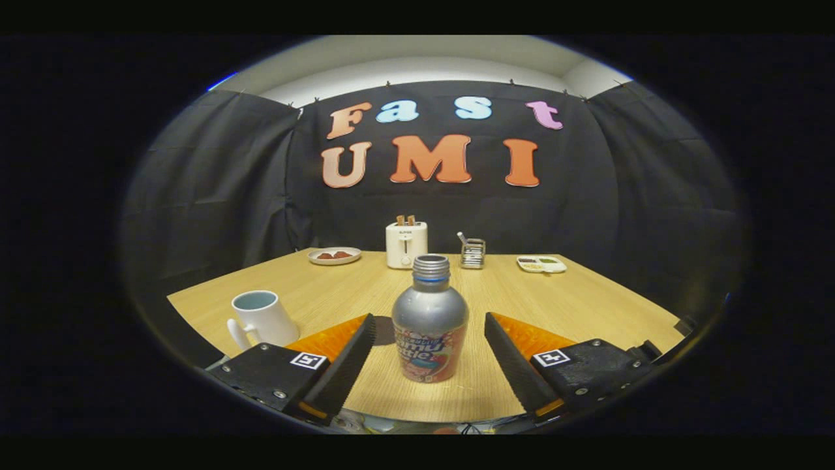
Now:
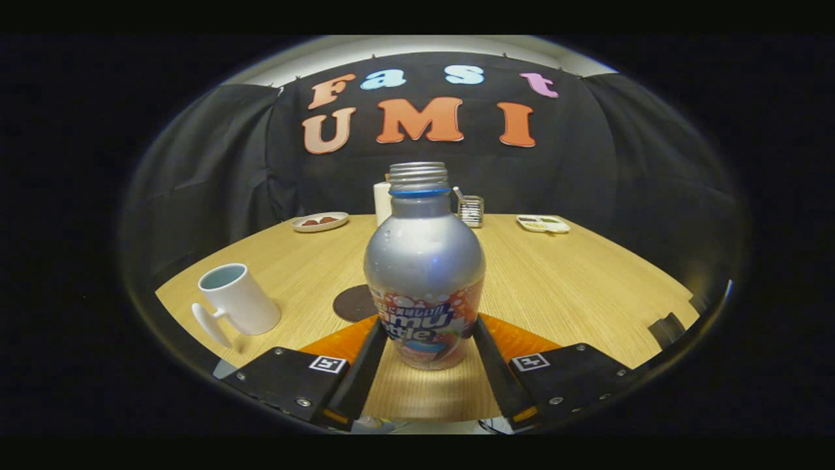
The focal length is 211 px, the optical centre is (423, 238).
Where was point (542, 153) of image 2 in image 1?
[545, 192]
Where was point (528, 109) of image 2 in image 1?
[533, 146]
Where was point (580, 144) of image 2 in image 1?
[582, 180]
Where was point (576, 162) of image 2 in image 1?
[578, 199]
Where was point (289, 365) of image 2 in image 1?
on the gripper
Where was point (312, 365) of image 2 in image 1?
on the gripper
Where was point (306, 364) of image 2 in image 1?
on the gripper
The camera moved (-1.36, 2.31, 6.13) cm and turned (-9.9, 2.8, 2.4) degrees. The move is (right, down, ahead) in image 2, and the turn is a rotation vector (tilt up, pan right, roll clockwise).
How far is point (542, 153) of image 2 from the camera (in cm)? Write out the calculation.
In image 1: (545, 192)
Lens distortion: too large to triangulate
Depth ≈ 76.6 cm
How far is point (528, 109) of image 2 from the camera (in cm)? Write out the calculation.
In image 1: (533, 146)
Lens distortion: too large to triangulate
Depth ≈ 69.6 cm
